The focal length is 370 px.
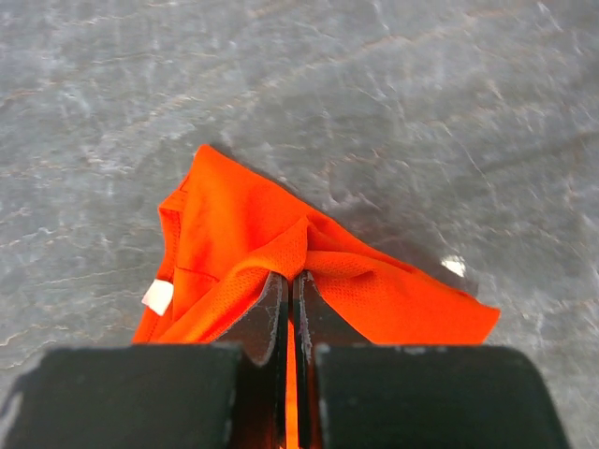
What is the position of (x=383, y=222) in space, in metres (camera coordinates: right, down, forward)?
(0.054, -0.002, 0.230)

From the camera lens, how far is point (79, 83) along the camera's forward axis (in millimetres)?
284

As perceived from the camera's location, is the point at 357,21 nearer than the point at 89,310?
Yes

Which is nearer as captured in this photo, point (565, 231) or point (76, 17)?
point (565, 231)

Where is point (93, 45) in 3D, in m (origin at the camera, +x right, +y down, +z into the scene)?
(-0.157, -0.138, 0.278)

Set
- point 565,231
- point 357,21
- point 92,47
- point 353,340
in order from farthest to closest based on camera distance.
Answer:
point 92,47
point 357,21
point 565,231
point 353,340

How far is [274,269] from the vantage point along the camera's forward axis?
0.141 m

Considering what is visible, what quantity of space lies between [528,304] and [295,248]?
15.3cm

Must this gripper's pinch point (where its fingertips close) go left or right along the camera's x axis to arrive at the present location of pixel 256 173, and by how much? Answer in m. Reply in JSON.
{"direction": "left", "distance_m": 0.026}

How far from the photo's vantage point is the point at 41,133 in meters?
0.296

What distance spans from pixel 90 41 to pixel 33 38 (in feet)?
0.185

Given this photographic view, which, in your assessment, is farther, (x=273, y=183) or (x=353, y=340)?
(x=273, y=183)

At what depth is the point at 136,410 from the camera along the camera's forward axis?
0.031m

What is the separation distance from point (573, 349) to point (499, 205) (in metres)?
0.092

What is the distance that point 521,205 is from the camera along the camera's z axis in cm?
20.9

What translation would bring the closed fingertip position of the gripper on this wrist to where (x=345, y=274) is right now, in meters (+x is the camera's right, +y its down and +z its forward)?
(0.025, 0.003, 0.027)

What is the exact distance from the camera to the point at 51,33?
0.287 meters

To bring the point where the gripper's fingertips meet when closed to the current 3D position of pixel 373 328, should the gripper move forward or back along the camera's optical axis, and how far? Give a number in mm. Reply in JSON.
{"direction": "forward", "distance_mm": 31}

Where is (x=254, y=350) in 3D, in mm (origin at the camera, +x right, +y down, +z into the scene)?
(-9, 24, 71)

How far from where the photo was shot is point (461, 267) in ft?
0.720

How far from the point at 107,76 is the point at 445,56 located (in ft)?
0.790

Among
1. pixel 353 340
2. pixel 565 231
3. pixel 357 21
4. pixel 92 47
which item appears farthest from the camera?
pixel 92 47

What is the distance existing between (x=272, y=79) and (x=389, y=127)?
8.4 centimetres

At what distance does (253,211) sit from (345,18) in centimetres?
13.5

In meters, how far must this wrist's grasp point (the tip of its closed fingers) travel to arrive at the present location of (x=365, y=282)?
0.048

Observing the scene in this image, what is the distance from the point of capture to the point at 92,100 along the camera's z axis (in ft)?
0.922

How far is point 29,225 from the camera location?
306mm
